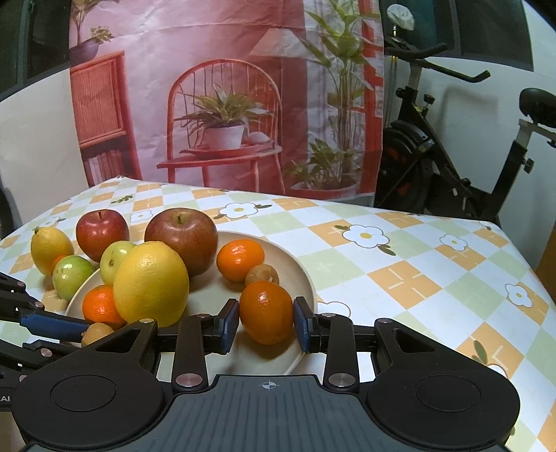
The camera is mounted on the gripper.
Query: Tell me the distance between the camera and pixel (153, 109). In centimetres, please.
Result: 71.7
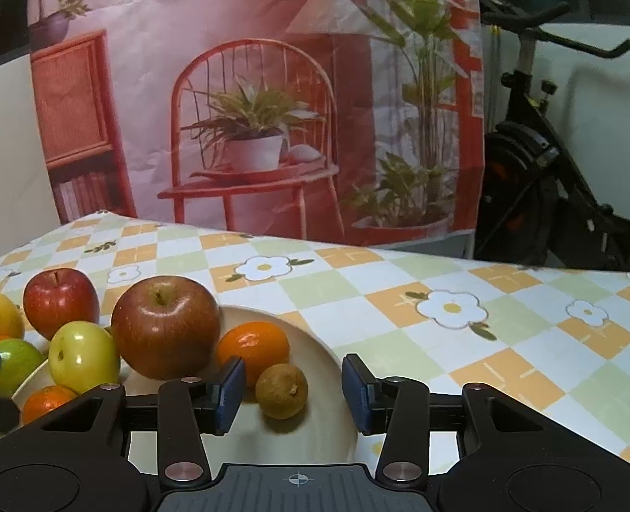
Query: Tell me the distance between the camera and pixel (85, 183). In centimetres, please.
Result: 75.7
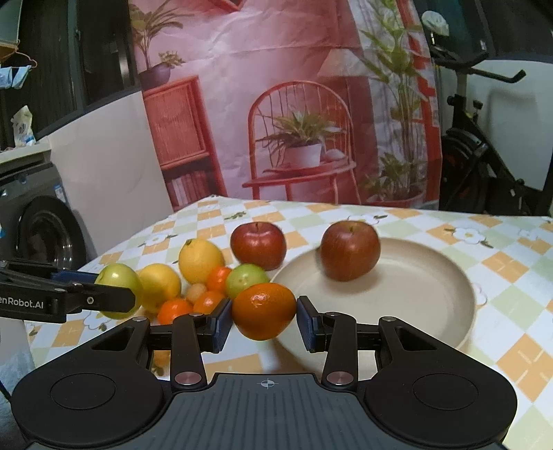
Query: Tell me the distance between the camera and pixel (271, 119). In centimetres, please.
Result: 84.7
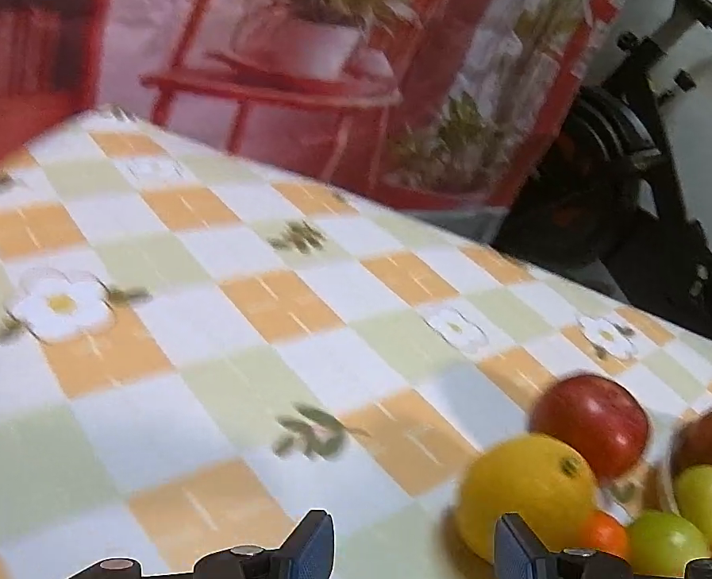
Query: Tell me the distance between the camera and pixel (346, 172). In centimetres, please.
Result: 102.2
